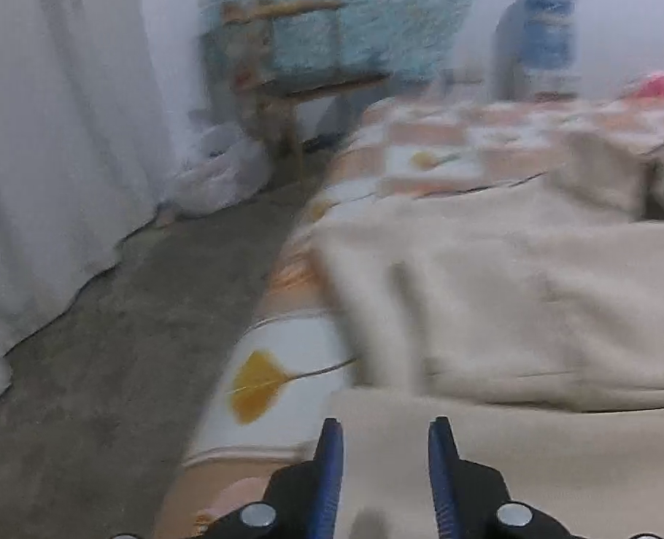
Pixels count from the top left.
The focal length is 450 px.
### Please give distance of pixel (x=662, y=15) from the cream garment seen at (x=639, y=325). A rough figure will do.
8 ft

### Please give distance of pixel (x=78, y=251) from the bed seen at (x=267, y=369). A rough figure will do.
5 ft

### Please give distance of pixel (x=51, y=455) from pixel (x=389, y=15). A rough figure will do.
7 ft

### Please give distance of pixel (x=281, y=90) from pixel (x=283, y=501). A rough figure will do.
5 ft

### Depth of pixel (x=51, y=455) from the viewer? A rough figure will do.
3 ft

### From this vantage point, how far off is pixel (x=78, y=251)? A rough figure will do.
4 ft

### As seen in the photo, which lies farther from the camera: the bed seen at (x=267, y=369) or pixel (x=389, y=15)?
pixel (x=389, y=15)

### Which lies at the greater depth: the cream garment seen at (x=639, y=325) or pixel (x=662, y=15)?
pixel (x=662, y=15)

